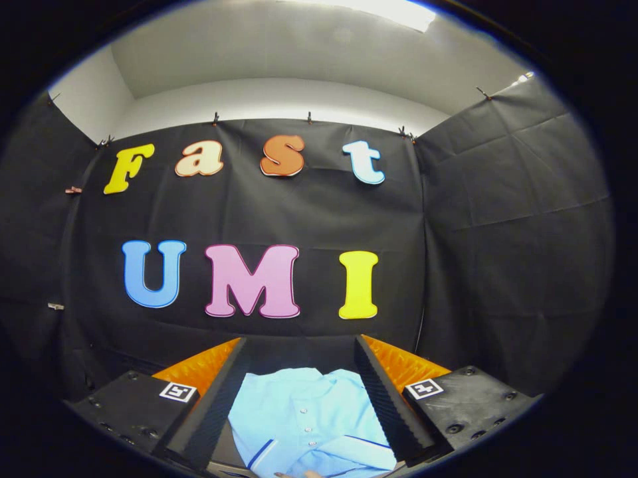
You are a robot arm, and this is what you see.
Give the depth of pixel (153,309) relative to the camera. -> roughly 62.9 centimetres
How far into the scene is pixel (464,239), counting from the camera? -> roughly 71.1 centimetres
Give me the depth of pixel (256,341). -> roughly 68.2 centimetres
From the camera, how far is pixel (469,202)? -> roughly 69.6 centimetres
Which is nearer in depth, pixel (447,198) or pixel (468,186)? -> pixel (468,186)
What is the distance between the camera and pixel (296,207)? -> roughly 85.3 centimetres
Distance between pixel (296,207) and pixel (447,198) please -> roughly 64.7 centimetres
